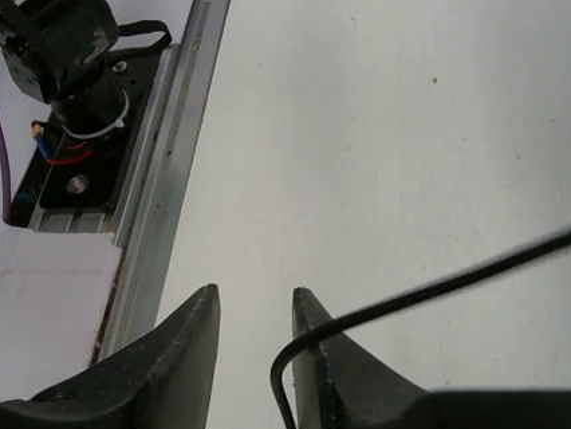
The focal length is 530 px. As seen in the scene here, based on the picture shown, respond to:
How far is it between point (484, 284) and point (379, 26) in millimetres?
287

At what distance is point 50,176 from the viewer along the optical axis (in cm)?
46.7

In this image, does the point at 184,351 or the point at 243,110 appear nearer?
the point at 184,351

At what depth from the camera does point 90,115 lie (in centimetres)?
45.2

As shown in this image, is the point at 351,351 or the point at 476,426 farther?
the point at 351,351

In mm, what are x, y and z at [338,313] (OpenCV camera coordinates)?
(36, 67, 354)

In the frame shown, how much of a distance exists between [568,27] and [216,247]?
0.366 metres

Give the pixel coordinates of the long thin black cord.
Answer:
[492, 263]

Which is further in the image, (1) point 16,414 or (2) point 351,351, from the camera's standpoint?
(2) point 351,351

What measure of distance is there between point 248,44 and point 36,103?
0.225m

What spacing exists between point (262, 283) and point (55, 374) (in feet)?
0.522

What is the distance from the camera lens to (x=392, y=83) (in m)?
0.470

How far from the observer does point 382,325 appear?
34.4 cm

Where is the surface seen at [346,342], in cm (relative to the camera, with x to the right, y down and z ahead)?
(1.2, 2.5, 10.2)

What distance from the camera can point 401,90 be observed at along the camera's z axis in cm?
46.3

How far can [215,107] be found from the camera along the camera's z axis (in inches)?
19.24

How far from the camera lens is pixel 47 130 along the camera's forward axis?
1.574 ft

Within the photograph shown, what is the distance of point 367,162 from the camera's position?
0.424m
